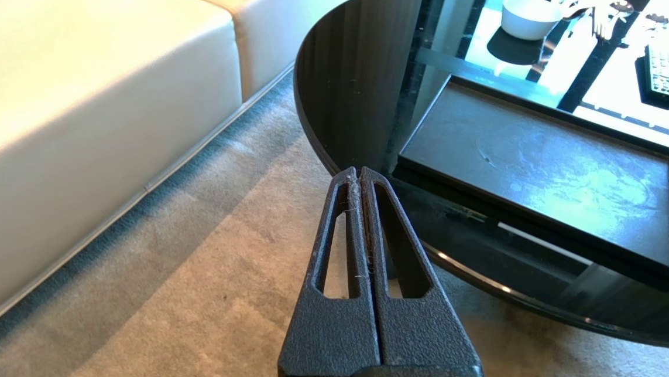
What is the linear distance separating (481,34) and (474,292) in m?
0.57

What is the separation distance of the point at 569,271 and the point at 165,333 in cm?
74.2

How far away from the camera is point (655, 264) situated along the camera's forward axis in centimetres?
42.1

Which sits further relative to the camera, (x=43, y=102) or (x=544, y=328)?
(x=544, y=328)

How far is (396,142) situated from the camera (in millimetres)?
556

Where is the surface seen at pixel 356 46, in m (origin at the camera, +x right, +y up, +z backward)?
(0.042, 0.273, -0.747)

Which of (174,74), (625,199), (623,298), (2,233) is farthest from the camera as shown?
(174,74)

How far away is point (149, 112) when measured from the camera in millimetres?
790

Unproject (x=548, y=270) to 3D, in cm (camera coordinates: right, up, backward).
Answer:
(23.6, -9.1, -42.1)

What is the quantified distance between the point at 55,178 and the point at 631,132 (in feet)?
3.18

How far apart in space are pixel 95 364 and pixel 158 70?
604 millimetres

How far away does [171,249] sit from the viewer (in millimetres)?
929

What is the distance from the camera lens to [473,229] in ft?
1.48

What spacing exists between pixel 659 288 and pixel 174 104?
0.89 meters

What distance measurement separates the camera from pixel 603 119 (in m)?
0.65

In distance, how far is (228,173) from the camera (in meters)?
1.13

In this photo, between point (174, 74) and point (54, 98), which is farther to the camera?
point (174, 74)

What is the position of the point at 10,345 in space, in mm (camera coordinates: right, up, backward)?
(-670, -324, -755)

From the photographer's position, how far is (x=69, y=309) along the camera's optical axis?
31.85 inches

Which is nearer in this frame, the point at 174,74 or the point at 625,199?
the point at 625,199

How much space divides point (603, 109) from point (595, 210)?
27.8 centimetres

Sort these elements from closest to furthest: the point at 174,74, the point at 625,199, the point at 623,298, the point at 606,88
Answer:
the point at 623,298 → the point at 625,199 → the point at 606,88 → the point at 174,74

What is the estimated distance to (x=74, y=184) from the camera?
0.69m
